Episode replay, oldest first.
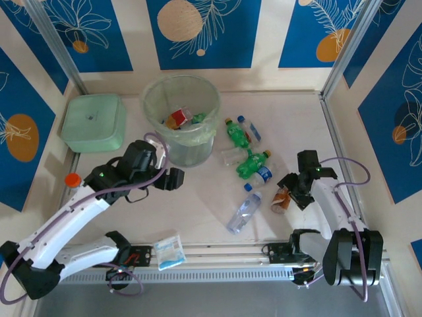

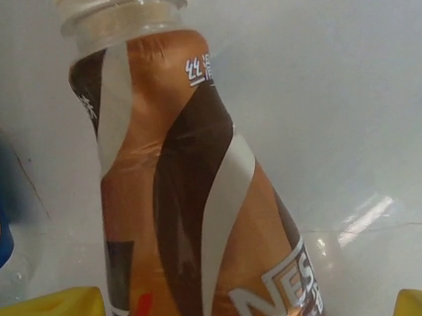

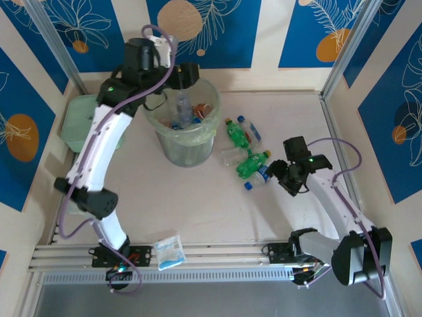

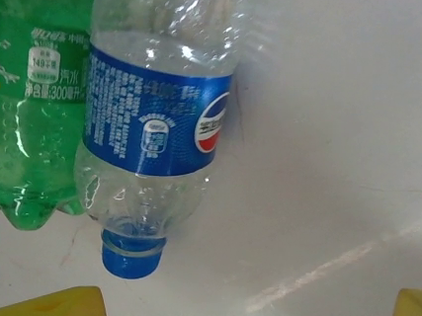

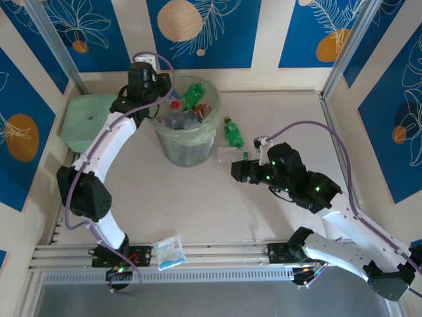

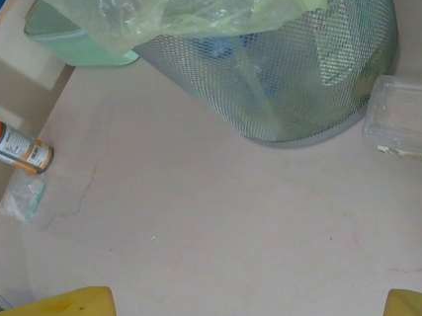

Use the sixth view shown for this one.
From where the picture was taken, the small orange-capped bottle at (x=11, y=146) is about 602 mm away.
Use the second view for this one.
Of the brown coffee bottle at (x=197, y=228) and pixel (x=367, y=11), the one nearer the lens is the brown coffee bottle at (x=197, y=228).
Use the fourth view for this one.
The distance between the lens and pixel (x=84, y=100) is 170 mm.
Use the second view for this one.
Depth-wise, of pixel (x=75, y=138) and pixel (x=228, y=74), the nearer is pixel (x=228, y=74).
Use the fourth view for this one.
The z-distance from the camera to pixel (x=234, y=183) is 198 mm.
